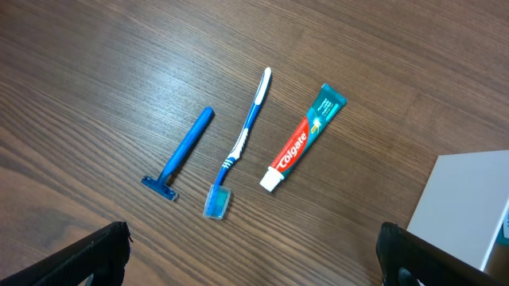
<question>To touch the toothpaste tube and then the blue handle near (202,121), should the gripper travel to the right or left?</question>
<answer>left</answer>
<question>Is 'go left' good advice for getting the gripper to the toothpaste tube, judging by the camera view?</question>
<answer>no</answer>
